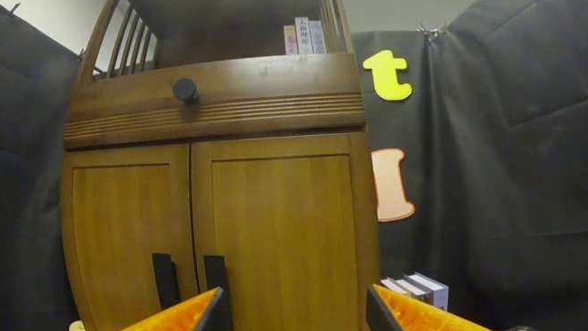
Operator: I'd like to know how much farther the point at [496, 127] is than the shoe cabinet @ [217, 226] from where the camera is.
Robot: roughly 33.8cm
Operator: Going by depth from the camera, is the point at [519, 252] the nearer one relative to the point at [334, 102]? Answer yes or no.
Robot: no
Operator: How far apart, point to point, are the point at [467, 117] and the shoe cabinet @ [217, 226]?
Robot: roughly 92.4cm
Operator: Check whether the distance from the camera to the point at [177, 7] exceeds 100cm. Answer yes or no.
Robot: no
